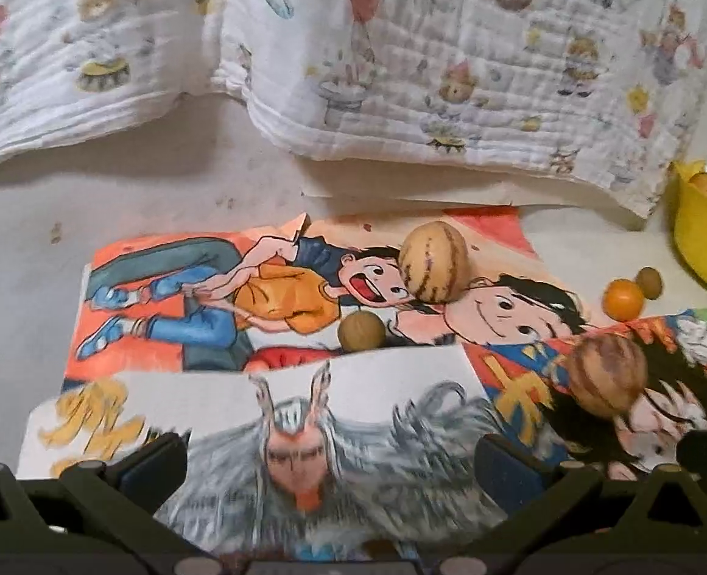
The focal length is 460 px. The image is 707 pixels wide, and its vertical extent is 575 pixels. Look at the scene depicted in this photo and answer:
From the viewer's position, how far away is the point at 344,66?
24.3 cm

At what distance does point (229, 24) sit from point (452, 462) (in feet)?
0.965

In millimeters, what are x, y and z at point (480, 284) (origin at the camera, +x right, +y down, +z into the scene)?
(100, -4, 347)

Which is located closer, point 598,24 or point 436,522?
point 436,522

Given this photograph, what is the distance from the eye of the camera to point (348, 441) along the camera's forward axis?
0.214m

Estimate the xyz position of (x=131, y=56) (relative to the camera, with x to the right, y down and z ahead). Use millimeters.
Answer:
(-135, -148, 230)

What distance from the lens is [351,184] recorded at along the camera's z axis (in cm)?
34.1

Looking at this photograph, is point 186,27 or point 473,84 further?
point 473,84

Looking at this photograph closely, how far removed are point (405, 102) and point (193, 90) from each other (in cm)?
14.5

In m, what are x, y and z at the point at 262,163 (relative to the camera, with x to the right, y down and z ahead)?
(-0.069, -0.097, 0.335)

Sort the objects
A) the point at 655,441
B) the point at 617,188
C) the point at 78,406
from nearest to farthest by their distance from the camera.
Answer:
the point at 78,406
the point at 655,441
the point at 617,188

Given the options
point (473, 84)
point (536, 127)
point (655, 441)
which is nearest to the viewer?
point (655, 441)

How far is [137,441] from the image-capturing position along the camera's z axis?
0.192 meters

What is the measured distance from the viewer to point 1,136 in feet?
0.784

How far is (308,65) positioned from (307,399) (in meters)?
0.185

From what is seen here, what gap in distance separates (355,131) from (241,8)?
0.357 feet

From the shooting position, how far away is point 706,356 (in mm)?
292

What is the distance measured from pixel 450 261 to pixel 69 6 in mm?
308

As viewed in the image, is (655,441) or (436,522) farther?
(655,441)

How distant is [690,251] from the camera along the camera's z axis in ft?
1.272

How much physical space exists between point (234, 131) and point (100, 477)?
0.919 feet

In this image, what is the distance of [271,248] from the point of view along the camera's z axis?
0.355 metres

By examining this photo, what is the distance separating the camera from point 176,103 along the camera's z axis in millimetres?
273
